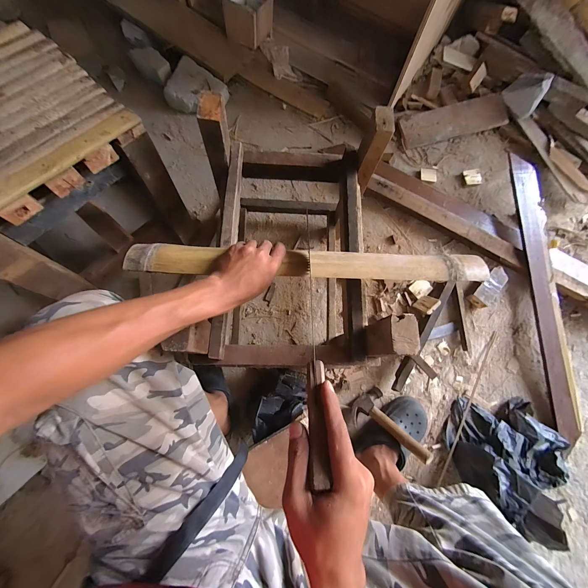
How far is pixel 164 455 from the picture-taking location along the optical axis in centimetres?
36.4

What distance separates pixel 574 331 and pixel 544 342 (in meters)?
0.181

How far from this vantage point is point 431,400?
768mm

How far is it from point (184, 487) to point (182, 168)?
3.132ft

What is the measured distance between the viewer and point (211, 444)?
42.0cm

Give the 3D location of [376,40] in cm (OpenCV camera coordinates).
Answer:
(33.2, -101.3, 102.8)

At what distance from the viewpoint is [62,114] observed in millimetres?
475

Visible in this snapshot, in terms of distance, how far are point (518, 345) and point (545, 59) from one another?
106.2 centimetres

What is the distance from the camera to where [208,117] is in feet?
1.479

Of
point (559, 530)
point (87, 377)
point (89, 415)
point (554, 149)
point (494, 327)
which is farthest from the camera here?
point (554, 149)

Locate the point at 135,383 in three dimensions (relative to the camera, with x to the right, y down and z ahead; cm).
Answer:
(-21.8, 12.3, 35.3)

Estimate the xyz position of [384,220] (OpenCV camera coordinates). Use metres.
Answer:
(0.319, -0.261, 0.909)

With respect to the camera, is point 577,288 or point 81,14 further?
point 81,14

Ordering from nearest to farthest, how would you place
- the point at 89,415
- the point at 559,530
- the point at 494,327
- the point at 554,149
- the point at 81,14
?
the point at 89,415, the point at 559,530, the point at 494,327, the point at 554,149, the point at 81,14

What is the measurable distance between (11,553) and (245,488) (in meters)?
0.684

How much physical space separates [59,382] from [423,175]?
1.118 meters

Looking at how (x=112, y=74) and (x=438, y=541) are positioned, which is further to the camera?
(x=112, y=74)

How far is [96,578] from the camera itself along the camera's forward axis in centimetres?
32.2

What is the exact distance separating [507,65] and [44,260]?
5.190 ft

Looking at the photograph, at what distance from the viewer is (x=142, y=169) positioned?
21.64 inches

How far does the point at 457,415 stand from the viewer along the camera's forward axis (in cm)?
77.0

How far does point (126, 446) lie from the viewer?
33.5 cm

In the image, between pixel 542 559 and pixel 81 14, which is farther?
pixel 81 14
